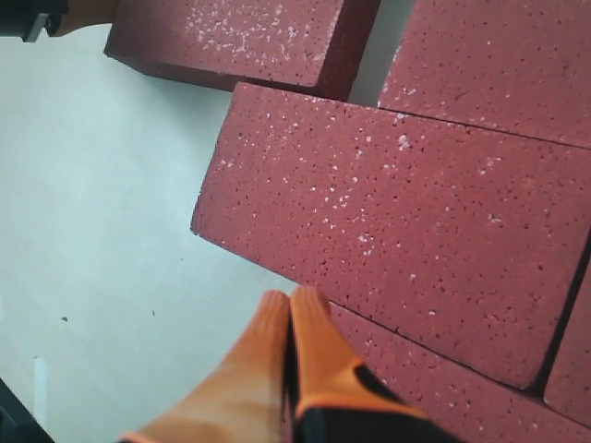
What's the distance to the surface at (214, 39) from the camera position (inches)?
13.9 inches
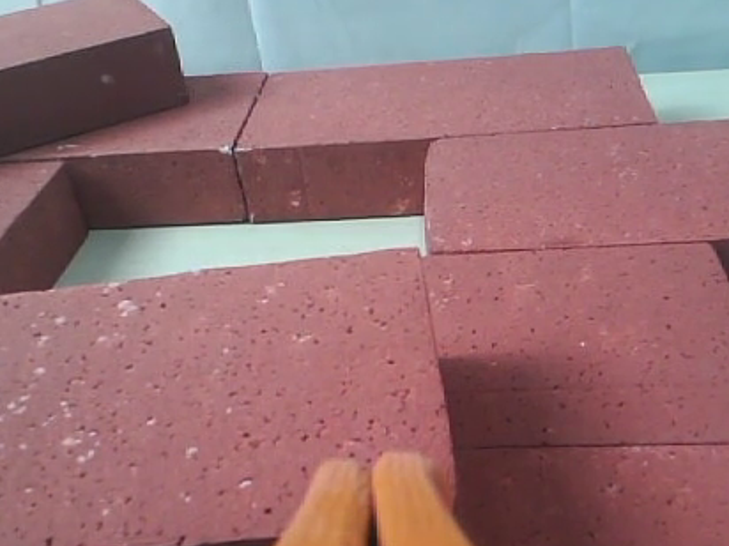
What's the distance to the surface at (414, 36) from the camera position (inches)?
27.7 inches
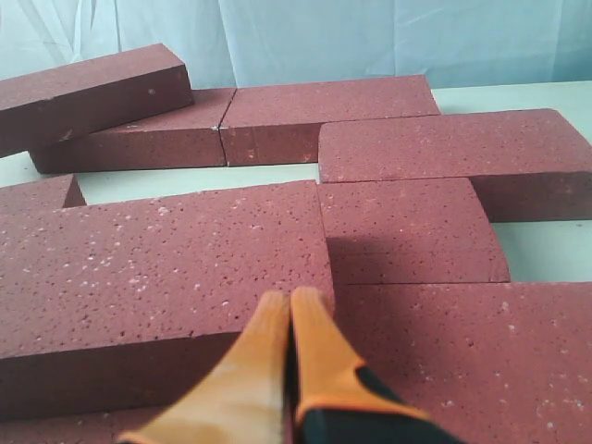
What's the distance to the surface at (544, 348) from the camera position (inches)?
9.6 inches
